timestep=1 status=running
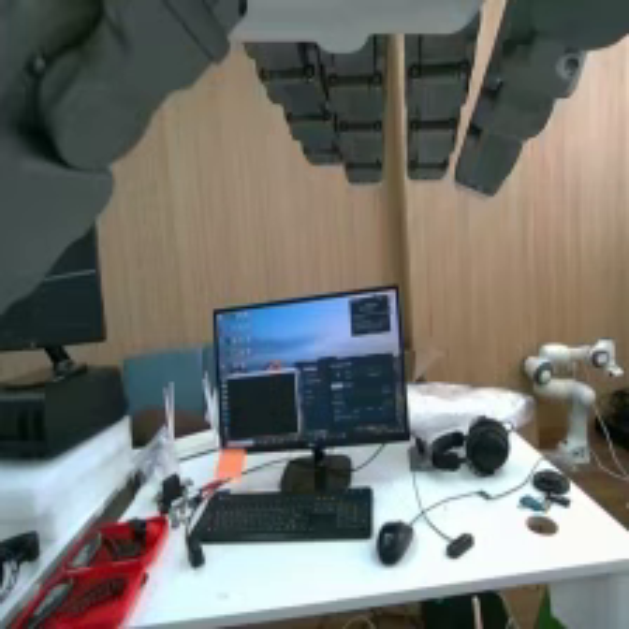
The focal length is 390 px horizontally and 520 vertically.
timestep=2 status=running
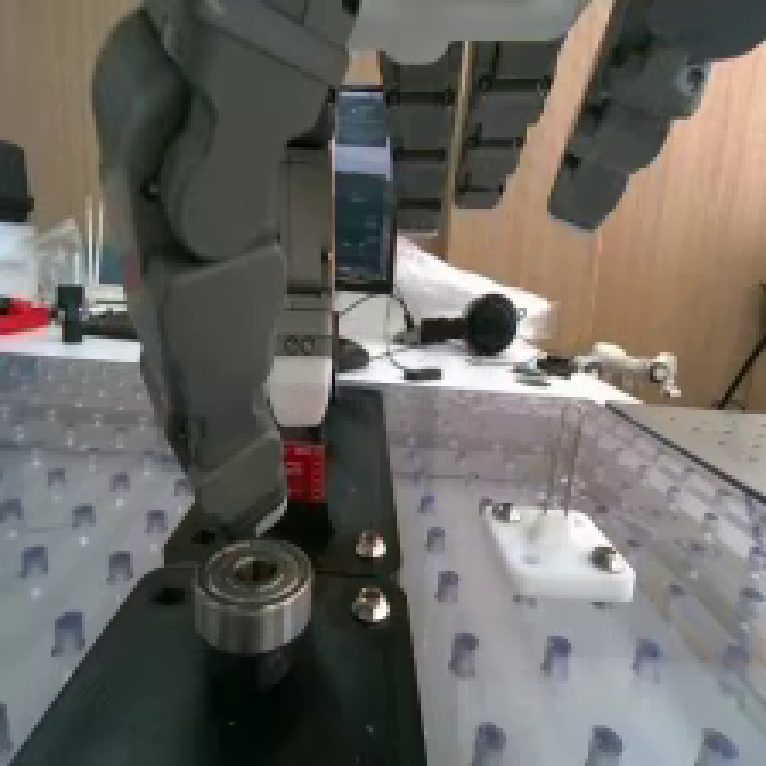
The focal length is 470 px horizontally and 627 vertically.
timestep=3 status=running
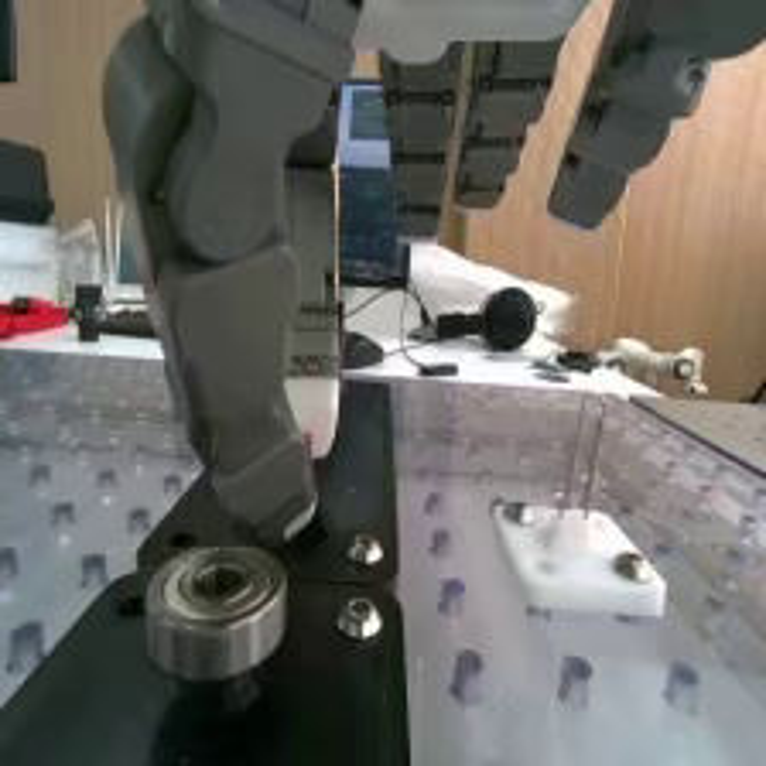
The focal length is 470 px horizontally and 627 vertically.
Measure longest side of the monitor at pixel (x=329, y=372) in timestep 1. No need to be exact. 53 centimetres
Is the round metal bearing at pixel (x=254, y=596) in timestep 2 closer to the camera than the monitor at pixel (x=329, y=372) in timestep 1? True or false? True
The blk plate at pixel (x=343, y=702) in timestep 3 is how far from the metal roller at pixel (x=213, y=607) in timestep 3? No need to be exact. 3 centimetres
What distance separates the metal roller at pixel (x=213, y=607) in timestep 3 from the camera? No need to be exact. 8 centimetres
